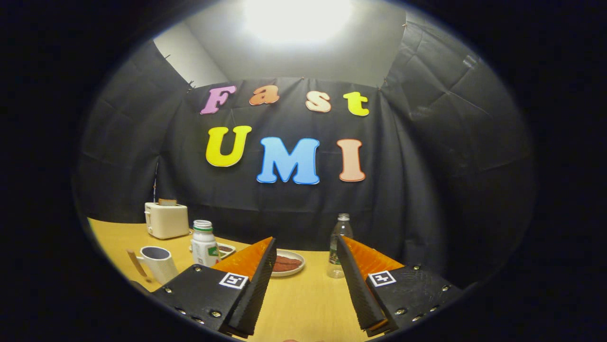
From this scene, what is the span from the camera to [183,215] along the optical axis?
1.853 feet

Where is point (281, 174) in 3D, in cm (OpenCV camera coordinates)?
(-14.0, -1.5, 83.2)

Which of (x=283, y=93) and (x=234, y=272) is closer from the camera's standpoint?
(x=234, y=272)

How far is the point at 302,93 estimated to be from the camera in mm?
940

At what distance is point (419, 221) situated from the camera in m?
0.549

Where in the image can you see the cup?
[158,262]

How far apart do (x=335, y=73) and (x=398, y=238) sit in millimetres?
1490

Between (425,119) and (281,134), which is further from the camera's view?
(281,134)

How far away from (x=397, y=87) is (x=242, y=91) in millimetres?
1113

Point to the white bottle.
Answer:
[204,243]

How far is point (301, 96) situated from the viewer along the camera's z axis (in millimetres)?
934

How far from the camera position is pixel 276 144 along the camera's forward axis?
2.839ft

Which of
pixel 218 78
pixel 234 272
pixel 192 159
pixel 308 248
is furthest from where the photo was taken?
pixel 218 78

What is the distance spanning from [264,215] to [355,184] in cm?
52.9

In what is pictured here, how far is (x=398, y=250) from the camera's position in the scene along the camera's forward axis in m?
0.626

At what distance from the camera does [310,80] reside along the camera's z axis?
3.175 feet

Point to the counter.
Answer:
[303, 303]

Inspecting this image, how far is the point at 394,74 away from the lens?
0.670 metres

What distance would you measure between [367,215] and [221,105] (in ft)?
4.419

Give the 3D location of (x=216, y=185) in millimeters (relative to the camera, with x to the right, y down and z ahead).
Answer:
(-559, 56, 832)
